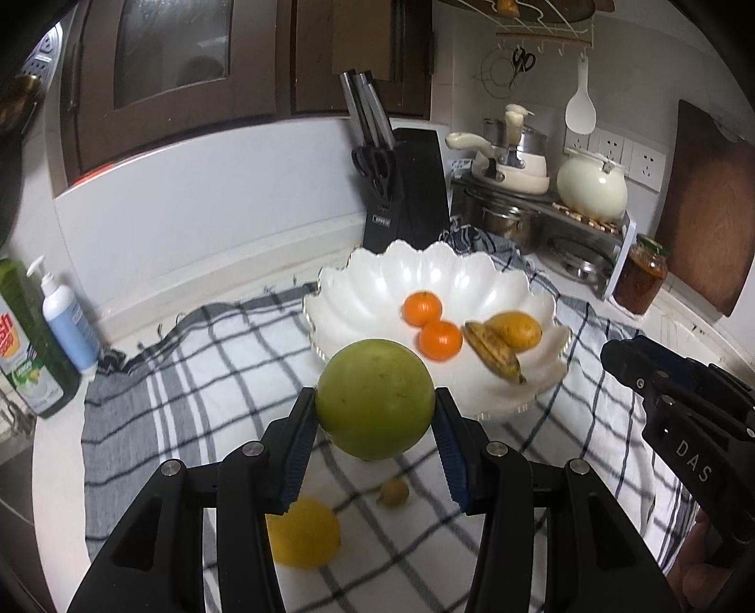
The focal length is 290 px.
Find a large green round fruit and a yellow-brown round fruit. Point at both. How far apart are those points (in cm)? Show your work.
Large green round fruit: pixel (375, 401), depth ≈ 9.3 cm
Yellow-brown round fruit: pixel (515, 328), depth ≈ 29.1 cm
Difference across the image ≈ 15.4 cm
Depth difference = 29.1 − 9.3 = 19.8 cm
Distance = √(difference across the image² + depth difference²) = √(15.4² + 19.8²) = 25.1 cm
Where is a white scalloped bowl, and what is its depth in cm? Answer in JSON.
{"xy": [378, 283], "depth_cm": 38.4}
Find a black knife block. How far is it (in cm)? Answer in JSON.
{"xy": [415, 189], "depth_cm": 43.9}
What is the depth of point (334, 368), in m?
0.10
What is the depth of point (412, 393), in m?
0.10
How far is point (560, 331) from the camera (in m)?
0.27
